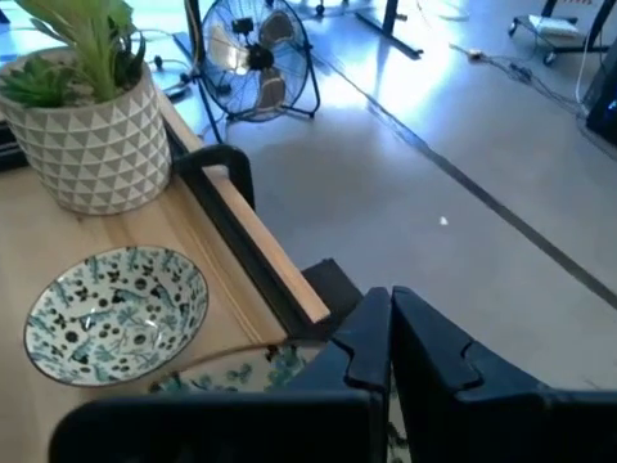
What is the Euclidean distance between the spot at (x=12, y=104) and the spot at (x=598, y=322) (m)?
roughly 1.62 m

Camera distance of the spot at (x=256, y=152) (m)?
roughly 1.93 m

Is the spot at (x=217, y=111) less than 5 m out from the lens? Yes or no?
yes

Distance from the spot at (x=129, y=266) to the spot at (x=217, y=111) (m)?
roughly 1.95 m

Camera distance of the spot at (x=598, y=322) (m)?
roughly 1.32 m

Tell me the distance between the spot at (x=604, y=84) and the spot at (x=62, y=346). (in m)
roughly 2.73 m

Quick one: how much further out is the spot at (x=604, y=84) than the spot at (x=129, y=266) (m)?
roughly 1.77 m

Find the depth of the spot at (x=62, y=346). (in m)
roughly 0.32 m

